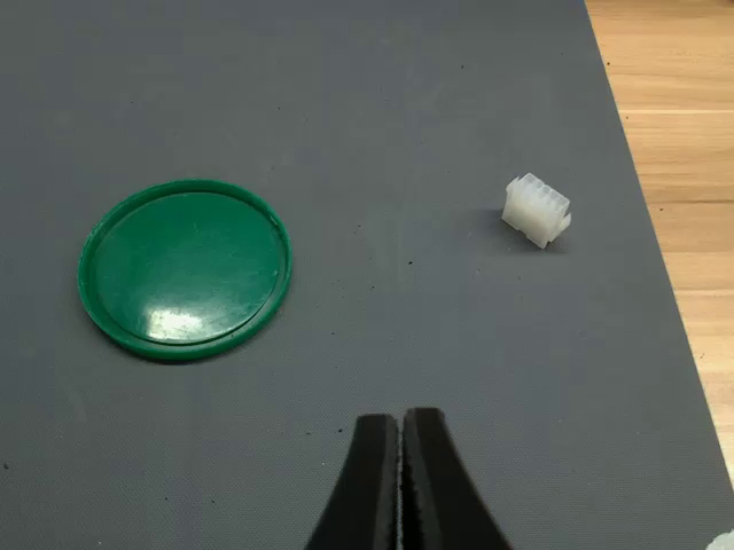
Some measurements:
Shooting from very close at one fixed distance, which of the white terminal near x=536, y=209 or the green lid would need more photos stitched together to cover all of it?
the green lid
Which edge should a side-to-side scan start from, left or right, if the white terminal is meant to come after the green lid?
left
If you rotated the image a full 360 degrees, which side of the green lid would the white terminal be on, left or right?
right
